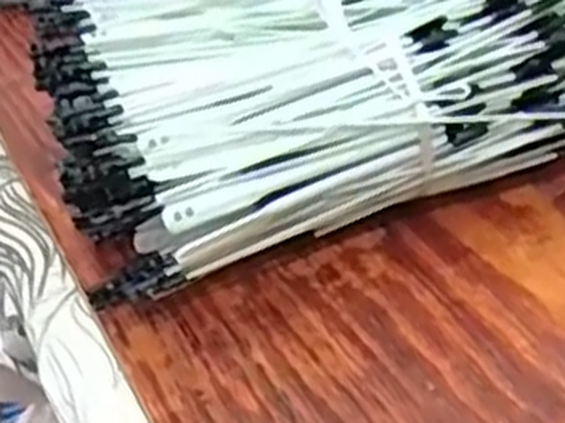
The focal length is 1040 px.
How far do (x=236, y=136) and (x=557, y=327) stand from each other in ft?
0.590

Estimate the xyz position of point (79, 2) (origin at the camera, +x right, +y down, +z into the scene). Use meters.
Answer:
(-0.117, -0.121, 0.615)

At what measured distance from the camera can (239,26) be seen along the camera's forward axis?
60.3 centimetres

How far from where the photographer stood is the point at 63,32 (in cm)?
59.9

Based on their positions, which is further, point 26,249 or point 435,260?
point 26,249

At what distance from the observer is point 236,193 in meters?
0.497

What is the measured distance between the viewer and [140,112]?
520 mm

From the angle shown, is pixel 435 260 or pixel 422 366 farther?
pixel 435 260

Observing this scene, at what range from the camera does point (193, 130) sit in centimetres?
50.8

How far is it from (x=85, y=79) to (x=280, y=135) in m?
0.110

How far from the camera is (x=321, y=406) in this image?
1.563ft

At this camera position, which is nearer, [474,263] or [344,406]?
[344,406]

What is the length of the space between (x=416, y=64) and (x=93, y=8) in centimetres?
21.0

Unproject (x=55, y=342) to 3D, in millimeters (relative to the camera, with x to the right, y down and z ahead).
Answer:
(-122, 71, 573)

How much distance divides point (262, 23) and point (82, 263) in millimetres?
172

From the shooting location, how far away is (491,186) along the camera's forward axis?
581mm

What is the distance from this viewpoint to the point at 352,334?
0.509 meters

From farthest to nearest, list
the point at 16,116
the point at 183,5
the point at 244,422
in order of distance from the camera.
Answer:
the point at 16,116 > the point at 183,5 > the point at 244,422

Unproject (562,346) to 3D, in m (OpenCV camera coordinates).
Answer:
(0.131, 0.064, 0.479)

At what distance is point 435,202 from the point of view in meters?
0.578

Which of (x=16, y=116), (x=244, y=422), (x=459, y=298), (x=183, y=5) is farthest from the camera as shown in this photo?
(x=16, y=116)

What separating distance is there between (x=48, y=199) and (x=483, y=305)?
0.280 metres

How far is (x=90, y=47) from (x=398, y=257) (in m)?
0.208
